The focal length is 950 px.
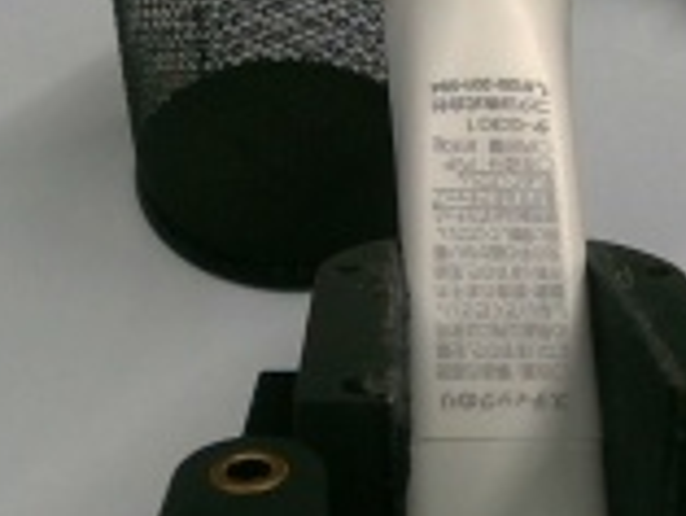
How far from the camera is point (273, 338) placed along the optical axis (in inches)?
8.93

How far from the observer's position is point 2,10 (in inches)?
11.94

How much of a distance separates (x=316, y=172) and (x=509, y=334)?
0.380ft

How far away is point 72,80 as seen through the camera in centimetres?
28.3

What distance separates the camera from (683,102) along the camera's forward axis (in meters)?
0.292

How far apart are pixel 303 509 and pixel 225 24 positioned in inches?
4.93

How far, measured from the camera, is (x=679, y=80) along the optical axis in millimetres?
300

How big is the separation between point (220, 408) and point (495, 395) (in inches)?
5.06

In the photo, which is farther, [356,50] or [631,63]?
[631,63]

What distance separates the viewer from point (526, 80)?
11.4 cm

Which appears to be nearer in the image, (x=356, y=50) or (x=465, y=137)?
(x=465, y=137)

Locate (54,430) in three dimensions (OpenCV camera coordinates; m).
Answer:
(-0.062, 0.037, 0.209)

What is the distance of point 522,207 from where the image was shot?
10.4 cm

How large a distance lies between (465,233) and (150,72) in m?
0.113

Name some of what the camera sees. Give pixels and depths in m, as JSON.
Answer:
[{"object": "white tube", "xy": [491, 194], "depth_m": 0.106}]

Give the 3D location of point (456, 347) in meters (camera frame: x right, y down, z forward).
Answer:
(0.012, 0.009, 0.096)

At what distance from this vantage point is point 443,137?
0.362ft
